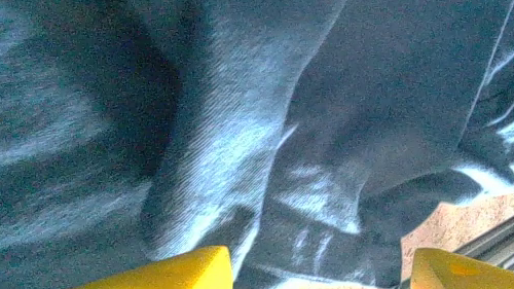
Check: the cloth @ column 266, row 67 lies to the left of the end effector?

Yes.

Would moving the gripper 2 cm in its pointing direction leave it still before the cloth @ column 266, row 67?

Yes.

